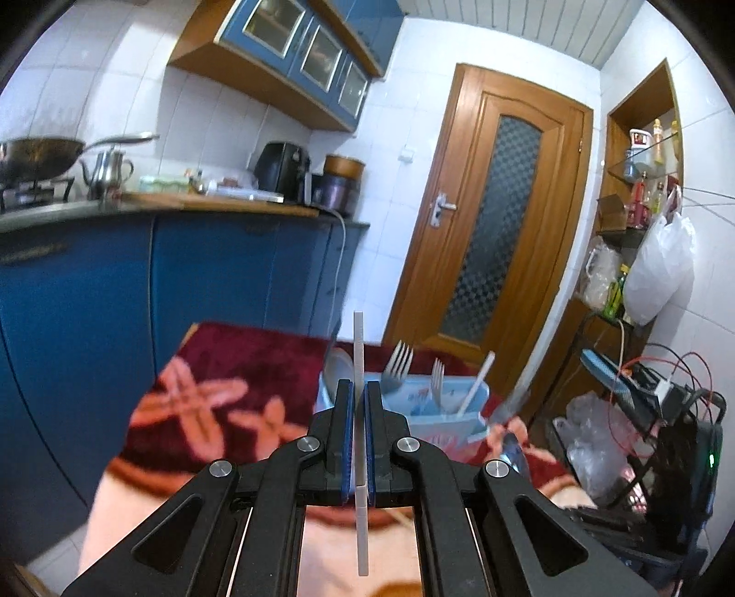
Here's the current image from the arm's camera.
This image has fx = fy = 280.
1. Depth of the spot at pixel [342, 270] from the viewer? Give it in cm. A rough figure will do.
151
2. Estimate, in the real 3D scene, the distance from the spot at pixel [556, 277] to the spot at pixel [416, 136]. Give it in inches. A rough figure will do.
43
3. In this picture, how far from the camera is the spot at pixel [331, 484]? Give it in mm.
67
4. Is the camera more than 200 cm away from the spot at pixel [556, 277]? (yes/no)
No
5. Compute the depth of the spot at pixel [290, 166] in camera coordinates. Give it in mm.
1053
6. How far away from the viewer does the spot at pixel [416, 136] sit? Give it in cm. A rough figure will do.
134
